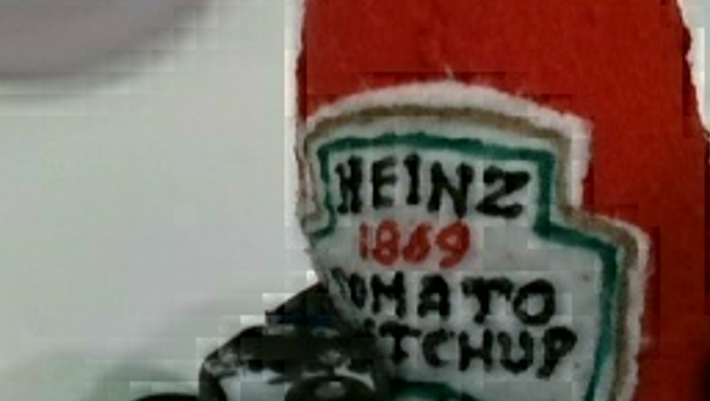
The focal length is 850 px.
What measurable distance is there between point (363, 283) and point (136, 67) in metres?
0.343

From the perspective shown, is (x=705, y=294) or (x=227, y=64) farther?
(x=227, y=64)

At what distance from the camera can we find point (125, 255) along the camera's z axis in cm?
45.1

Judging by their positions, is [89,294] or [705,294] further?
[89,294]

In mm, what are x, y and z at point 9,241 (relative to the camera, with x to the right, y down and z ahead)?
(-184, 22, 452)

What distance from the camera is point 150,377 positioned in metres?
0.447

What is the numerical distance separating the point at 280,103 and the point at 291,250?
0.079m

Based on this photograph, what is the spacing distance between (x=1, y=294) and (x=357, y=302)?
1.185 feet

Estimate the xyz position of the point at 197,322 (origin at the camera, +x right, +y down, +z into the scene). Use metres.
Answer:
(-0.083, 0.064, 0.449)

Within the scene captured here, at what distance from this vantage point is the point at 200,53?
0.453 metres

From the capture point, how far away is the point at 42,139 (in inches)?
17.86

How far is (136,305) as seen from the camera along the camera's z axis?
45.0cm

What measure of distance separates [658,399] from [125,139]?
0.358 meters

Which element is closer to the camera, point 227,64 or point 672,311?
point 672,311

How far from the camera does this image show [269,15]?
0.454m

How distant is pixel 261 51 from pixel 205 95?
0.038 metres

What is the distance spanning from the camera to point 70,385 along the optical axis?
0.447 meters

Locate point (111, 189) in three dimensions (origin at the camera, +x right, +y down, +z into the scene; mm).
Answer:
(-130, -6, 453)

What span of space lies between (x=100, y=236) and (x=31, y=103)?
8.1 cm

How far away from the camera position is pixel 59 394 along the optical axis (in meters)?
0.447

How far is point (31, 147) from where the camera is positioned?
45.4 cm
